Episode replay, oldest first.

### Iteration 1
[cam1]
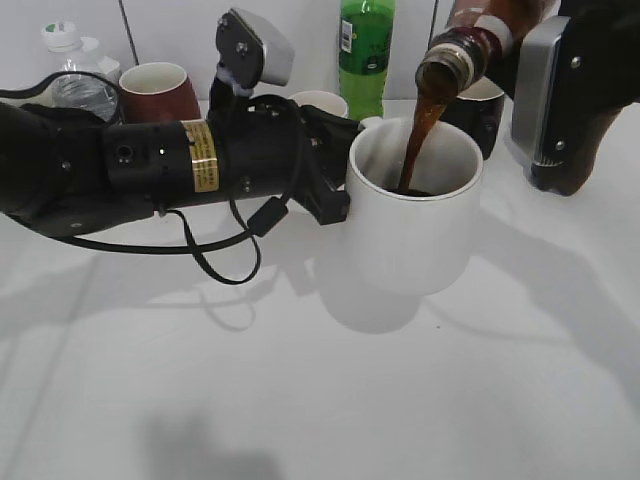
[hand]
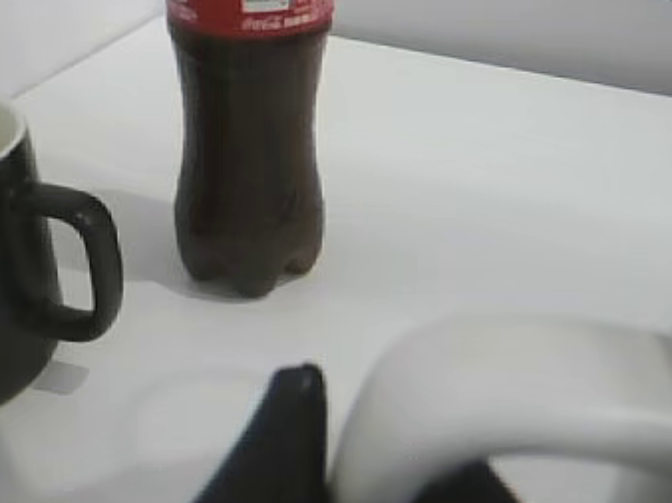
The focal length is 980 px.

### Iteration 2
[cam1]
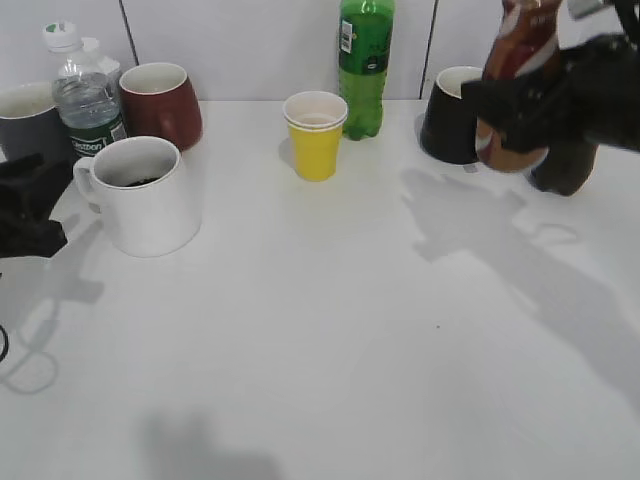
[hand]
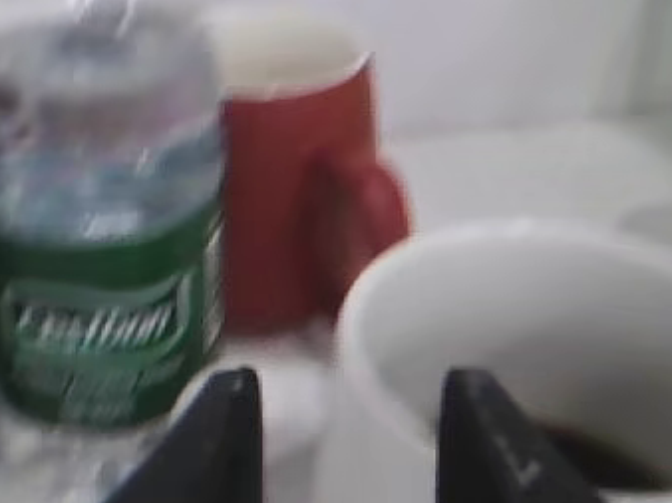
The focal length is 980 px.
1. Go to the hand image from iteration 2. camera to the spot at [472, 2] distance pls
42.5 centimetres.
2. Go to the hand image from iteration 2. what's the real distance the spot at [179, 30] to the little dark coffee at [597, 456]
13.2 centimetres.
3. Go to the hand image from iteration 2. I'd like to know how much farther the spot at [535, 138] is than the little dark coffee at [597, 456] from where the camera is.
23.7 centimetres.
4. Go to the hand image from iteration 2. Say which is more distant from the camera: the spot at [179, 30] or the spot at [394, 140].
The spot at [394, 140].
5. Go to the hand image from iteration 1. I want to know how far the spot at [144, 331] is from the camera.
37.6 centimetres.
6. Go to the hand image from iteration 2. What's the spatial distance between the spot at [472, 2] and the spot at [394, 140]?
7.1 centimetres.
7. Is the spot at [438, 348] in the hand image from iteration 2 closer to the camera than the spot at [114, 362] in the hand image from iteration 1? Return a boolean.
True
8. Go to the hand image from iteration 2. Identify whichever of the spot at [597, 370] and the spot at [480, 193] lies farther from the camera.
The spot at [480, 193].
